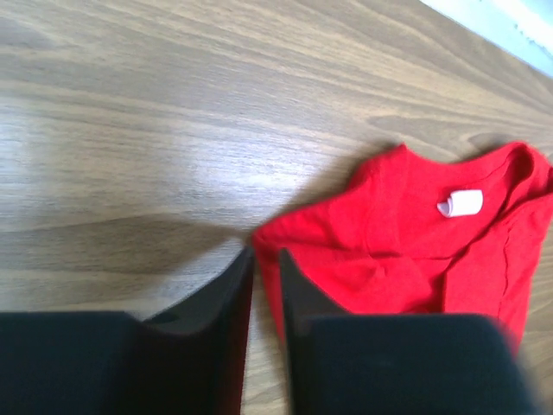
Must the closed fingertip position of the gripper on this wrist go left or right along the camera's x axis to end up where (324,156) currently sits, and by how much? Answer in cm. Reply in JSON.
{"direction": "right", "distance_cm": 3.0}

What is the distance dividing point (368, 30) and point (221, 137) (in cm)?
9.8

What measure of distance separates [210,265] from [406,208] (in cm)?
12.7

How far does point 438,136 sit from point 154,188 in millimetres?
180

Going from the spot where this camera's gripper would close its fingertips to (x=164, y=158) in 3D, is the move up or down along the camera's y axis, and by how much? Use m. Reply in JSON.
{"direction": "up", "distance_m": 0.040}

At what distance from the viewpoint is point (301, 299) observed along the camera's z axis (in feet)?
0.288

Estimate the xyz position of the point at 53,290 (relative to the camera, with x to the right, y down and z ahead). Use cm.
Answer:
(-8.5, 3.0, 12.7)

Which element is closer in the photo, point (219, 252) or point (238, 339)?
point (238, 339)

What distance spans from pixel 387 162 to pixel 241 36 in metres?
0.101

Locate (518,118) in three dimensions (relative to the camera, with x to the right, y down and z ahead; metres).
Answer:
(0.190, -0.074, 0.264)

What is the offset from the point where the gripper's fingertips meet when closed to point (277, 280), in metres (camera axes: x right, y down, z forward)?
(0.006, 0.015, 0.015)

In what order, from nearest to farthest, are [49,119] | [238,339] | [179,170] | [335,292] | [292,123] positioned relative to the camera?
1. [238,339]
2. [49,119]
3. [179,170]
4. [292,123]
5. [335,292]

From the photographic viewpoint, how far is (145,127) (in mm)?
131

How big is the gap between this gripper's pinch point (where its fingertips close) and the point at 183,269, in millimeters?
37

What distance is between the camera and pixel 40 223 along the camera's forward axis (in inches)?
4.73

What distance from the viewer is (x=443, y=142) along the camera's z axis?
224 millimetres

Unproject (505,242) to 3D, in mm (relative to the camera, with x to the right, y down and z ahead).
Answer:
(184, 25, 272)

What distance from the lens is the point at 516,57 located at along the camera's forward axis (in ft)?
0.806

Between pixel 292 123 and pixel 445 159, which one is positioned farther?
pixel 445 159

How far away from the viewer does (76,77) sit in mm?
116

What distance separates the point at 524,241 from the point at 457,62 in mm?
171

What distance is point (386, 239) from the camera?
20.0cm

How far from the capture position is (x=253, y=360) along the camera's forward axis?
0.598 ft

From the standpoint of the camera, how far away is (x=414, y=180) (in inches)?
8.22

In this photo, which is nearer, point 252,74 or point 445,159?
point 252,74

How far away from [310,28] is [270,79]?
1.27 inches

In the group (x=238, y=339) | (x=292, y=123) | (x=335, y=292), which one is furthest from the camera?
(x=335, y=292)
